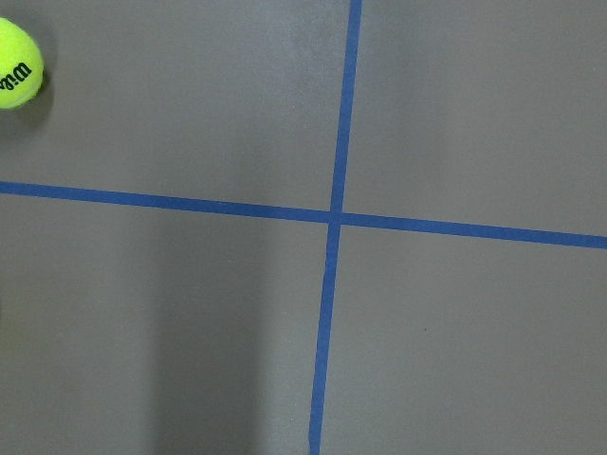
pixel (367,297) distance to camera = 362 millimeters.
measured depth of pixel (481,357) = 360 millimeters.
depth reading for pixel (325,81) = 368 millimeters.
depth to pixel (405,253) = 363 millimeters.
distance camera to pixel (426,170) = 365 millimeters.
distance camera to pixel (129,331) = 362 millimeters.
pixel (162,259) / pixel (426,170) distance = 232 millimeters.
